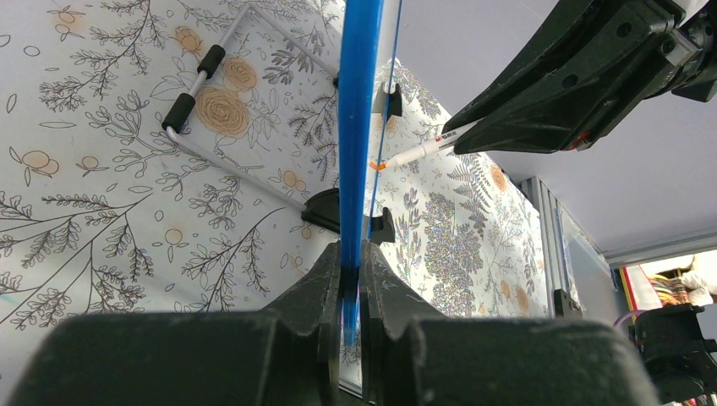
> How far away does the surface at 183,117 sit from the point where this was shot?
21.9 cm
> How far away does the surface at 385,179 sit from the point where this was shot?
34.6 cm
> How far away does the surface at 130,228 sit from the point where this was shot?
18.5 cm
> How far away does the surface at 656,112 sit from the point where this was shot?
52.1 cm
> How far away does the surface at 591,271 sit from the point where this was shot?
67.4 cm
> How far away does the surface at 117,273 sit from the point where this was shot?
17.5 cm
